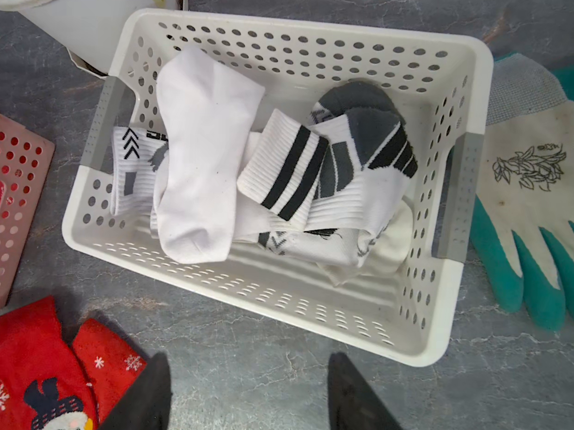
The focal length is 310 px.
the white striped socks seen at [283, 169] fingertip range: 16 cm.
